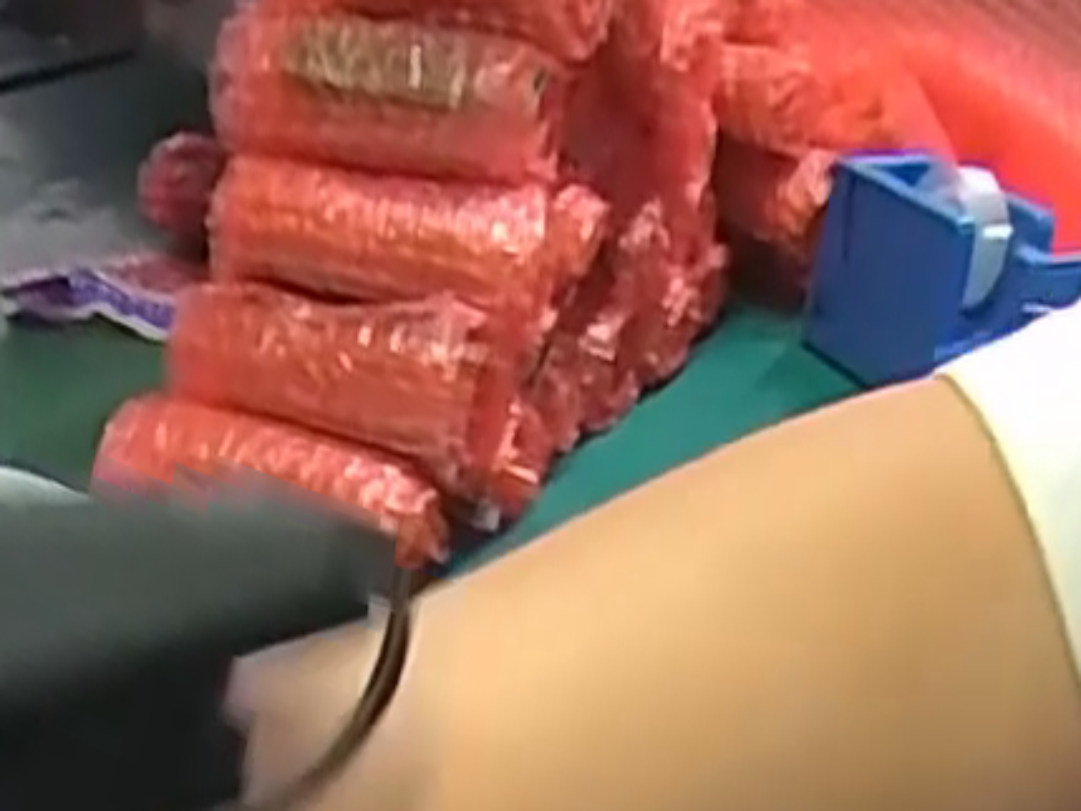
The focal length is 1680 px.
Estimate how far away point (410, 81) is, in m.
0.50
